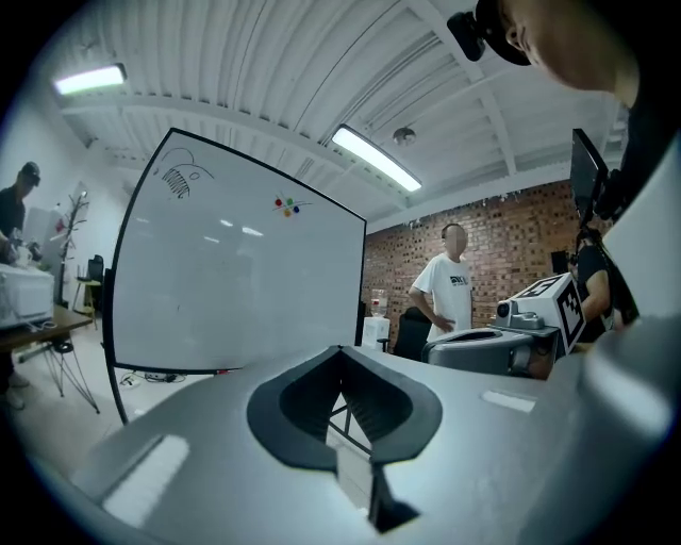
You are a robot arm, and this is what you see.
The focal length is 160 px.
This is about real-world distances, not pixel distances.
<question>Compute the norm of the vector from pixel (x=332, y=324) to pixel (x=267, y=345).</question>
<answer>about 367 millimetres</answer>
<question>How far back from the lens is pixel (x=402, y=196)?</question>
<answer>about 2558 millimetres</answer>
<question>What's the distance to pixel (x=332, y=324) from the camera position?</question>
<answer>about 866 millimetres</answer>
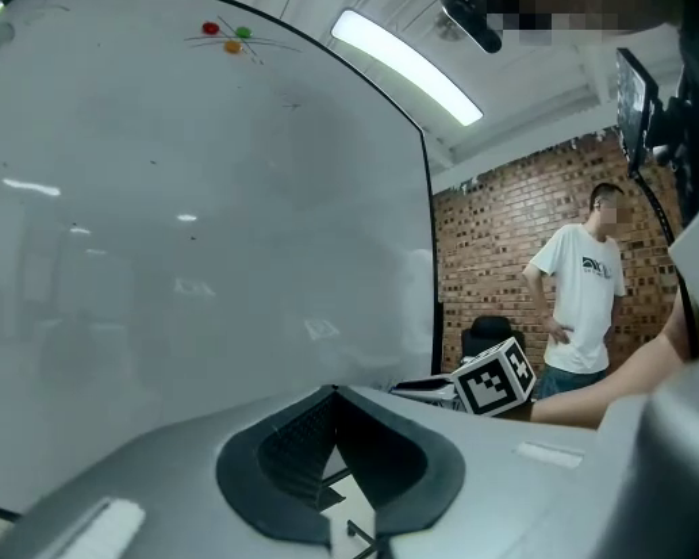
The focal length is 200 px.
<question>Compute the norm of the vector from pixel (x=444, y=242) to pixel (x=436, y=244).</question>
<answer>about 1768 millimetres</answer>
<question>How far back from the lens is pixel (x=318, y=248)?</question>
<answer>about 277 millimetres</answer>
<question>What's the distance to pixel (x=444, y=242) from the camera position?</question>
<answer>about 2104 millimetres</answer>
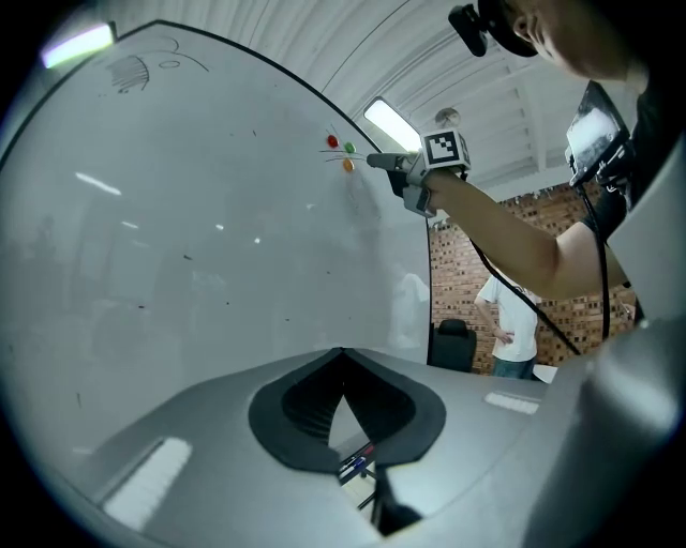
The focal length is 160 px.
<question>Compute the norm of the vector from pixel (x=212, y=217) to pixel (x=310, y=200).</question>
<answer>about 150 millimetres</answer>
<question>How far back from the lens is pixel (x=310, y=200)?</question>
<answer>about 253 millimetres</answer>
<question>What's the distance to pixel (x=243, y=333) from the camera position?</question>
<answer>about 168 millimetres</answer>
